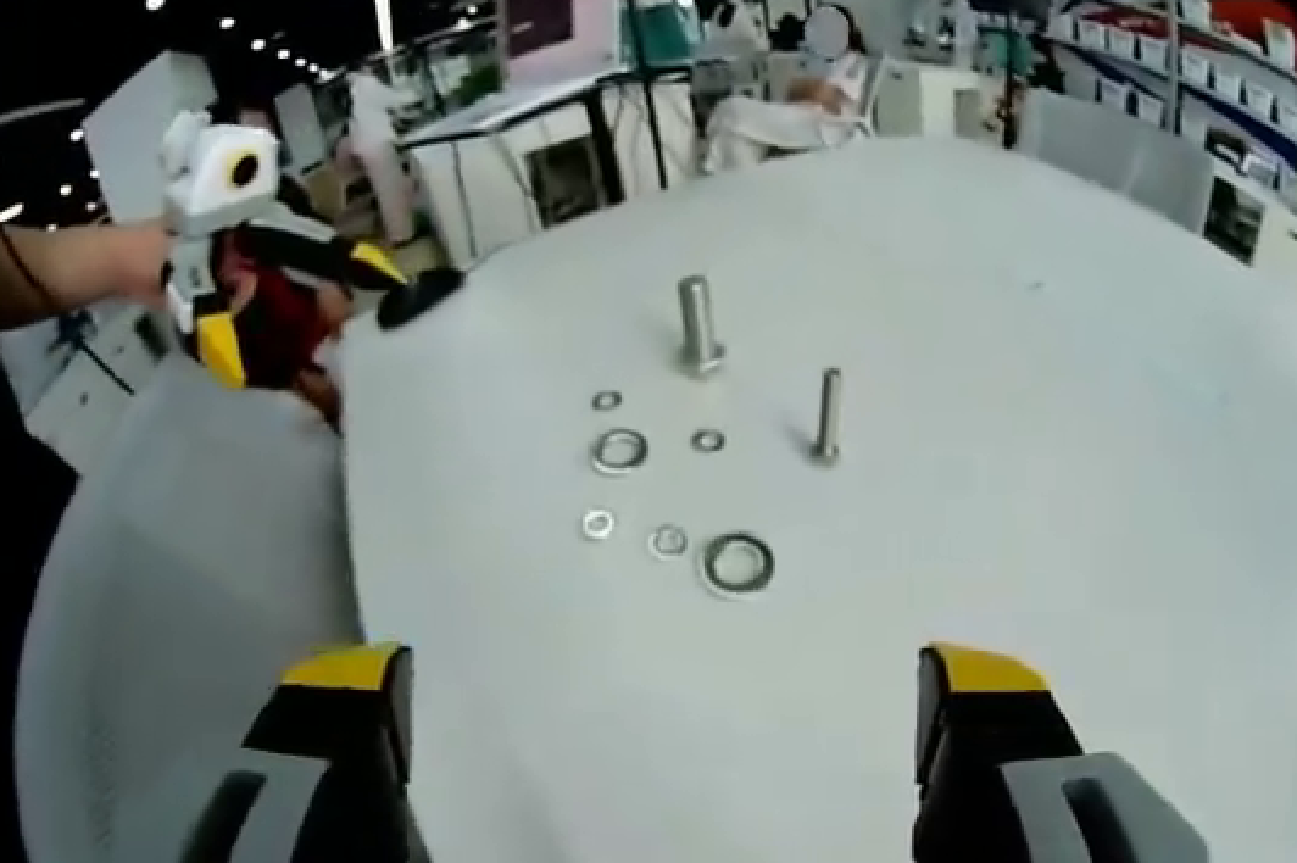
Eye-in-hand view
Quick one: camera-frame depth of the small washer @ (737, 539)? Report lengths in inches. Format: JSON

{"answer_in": 9.6}

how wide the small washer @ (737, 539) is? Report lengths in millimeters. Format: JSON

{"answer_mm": 33}

